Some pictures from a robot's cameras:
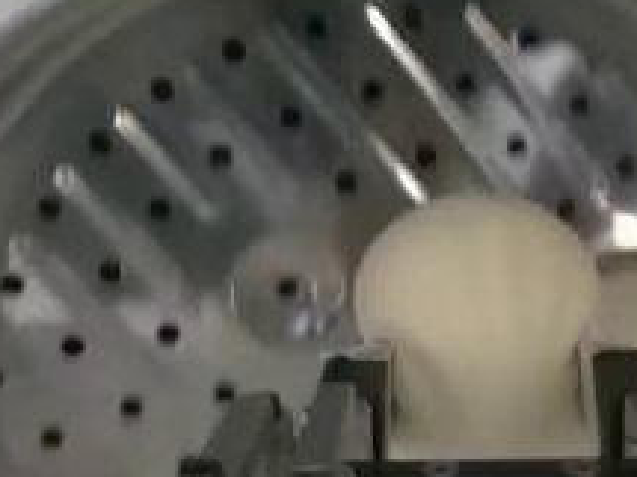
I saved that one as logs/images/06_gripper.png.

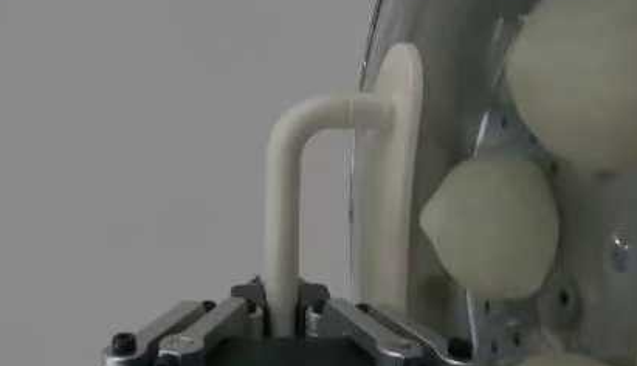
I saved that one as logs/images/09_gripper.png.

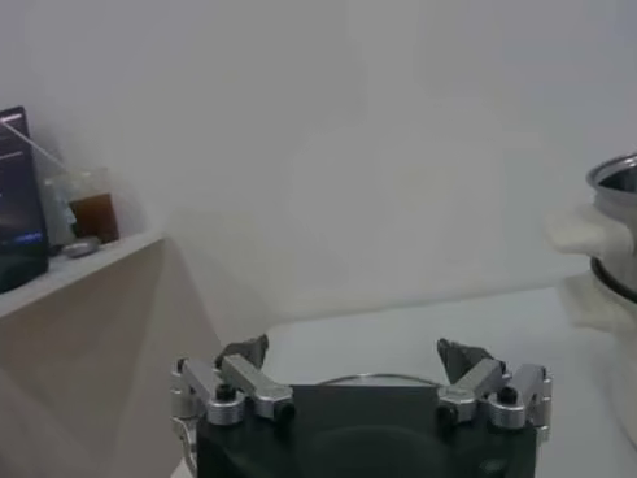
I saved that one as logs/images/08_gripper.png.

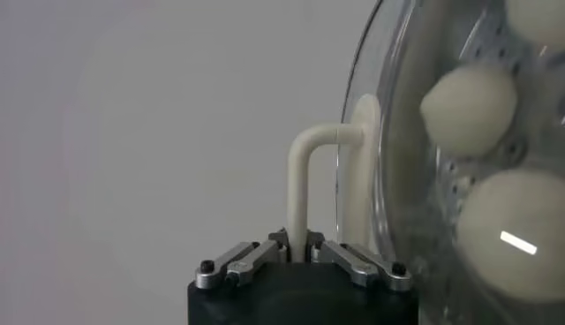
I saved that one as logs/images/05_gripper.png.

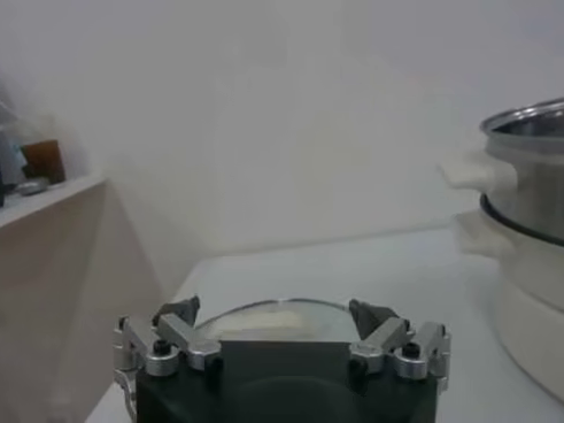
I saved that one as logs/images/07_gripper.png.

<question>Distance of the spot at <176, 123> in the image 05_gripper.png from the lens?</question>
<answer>About 51.4 cm.</answer>
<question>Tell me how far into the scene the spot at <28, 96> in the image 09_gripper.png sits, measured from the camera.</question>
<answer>Roughly 47.6 cm from the viewpoint.</answer>
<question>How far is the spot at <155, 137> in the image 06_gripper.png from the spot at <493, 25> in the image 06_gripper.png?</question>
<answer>10.3 cm or so.</answer>
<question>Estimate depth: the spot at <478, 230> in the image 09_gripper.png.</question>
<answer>Its depth is about 27.8 cm.</answer>
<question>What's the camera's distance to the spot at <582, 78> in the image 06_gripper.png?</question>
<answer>That's 28.6 cm.</answer>
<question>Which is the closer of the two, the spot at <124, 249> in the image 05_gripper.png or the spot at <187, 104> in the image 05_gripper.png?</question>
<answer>the spot at <187, 104> in the image 05_gripper.png</answer>
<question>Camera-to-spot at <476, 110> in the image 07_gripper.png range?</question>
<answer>Looks like 62.7 cm.</answer>
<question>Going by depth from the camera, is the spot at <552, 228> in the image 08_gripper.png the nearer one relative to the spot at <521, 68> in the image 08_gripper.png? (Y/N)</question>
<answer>Y</answer>
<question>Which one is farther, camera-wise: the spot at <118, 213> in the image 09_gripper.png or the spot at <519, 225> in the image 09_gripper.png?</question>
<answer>The more distant is the spot at <118, 213> in the image 09_gripper.png.</answer>
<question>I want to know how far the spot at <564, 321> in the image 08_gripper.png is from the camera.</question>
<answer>That's 53.5 cm.</answer>
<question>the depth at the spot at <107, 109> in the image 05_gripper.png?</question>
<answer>It's about 50.2 cm away.</answer>
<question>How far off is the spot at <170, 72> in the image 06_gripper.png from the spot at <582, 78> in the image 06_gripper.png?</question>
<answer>Close to 12.1 cm.</answer>
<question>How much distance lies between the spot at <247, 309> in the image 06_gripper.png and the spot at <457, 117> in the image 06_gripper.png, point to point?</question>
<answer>It comes to 8.4 cm.</answer>
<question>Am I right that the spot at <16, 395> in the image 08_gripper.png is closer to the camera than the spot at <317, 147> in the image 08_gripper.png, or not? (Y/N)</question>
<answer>N</answer>
